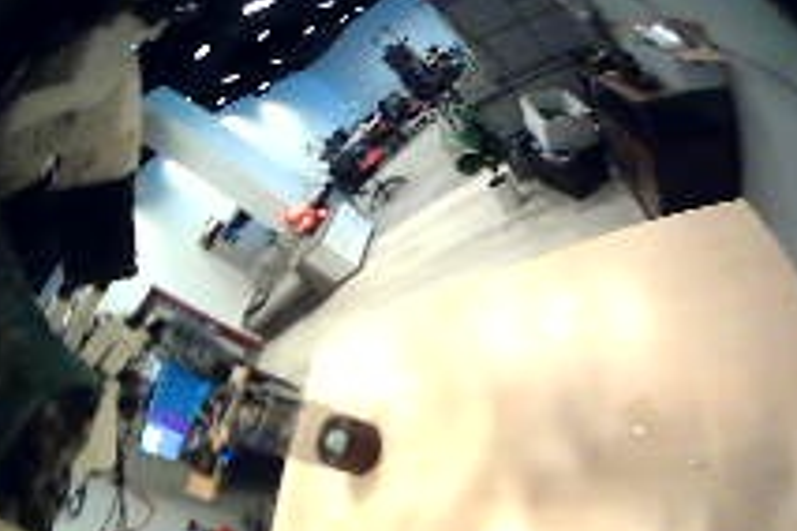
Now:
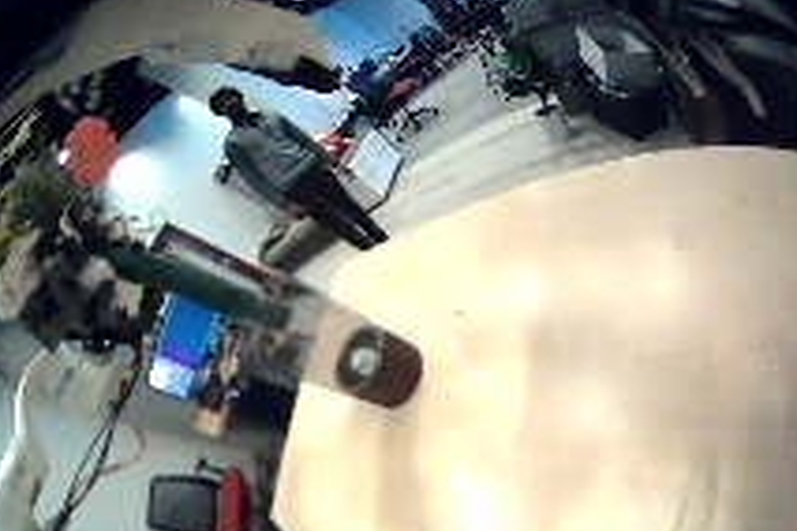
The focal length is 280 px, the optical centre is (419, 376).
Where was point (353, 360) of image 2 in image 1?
[328, 440]
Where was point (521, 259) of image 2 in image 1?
[452, 356]
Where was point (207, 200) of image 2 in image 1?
[192, 265]
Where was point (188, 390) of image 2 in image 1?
[179, 454]
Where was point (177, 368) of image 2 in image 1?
[168, 434]
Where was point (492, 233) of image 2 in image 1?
[432, 332]
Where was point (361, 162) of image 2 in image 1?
[336, 234]
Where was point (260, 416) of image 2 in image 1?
[253, 477]
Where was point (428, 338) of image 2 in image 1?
[387, 419]
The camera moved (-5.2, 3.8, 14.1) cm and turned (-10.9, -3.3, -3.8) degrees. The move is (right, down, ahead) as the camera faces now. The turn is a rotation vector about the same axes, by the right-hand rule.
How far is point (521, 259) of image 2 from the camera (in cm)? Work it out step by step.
In image 1: (452, 356)
Lens distortion: too large to triangulate
Estimated depth ~ 38.7 cm
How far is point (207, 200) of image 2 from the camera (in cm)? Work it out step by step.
In image 1: (192, 265)
Lens distortion: too large to triangulate
Estimated depth ~ 290.8 cm
